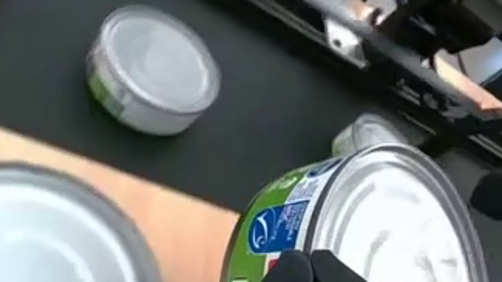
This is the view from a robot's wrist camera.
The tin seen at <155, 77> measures 8.2 cm across.
